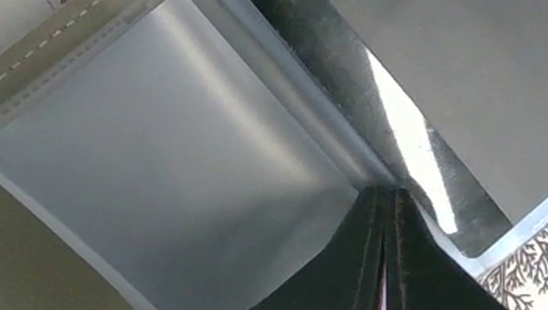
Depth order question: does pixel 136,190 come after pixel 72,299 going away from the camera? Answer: No.
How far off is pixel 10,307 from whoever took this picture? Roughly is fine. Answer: 0.15 metres from the camera.
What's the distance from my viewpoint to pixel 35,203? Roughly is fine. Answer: It's about 0.12 metres away.
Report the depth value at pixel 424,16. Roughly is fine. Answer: It's 0.14 metres away.
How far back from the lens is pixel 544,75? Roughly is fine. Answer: 0.14 metres, roughly.
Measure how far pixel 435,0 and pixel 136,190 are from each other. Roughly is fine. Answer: I'd say 0.07 metres.
